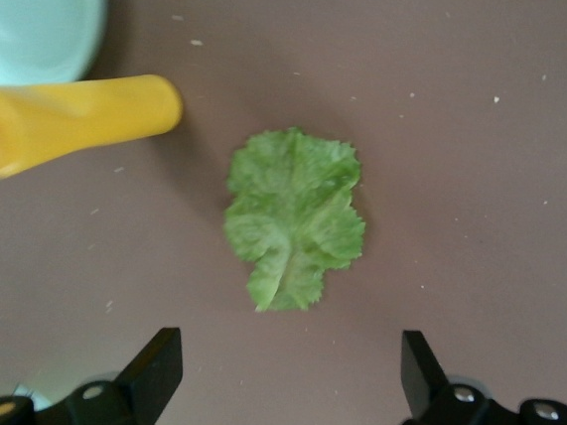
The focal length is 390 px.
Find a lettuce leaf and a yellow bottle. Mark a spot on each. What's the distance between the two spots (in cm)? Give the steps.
Lettuce leaf: at (294, 217), depth ≈ 30.2 cm
Yellow bottle: at (85, 123), depth ≈ 22.8 cm
Gap in the image plane ≈ 13.4 cm
Depth gap = 30.2 - 22.8 = 7.4 cm
Straight-line distance = √(gap in the image plane² + depth gap²) = √(13.4² + 7.4²) = 15.3 cm
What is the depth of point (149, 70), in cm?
30.6
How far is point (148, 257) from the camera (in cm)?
37.3
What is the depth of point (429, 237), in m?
0.28
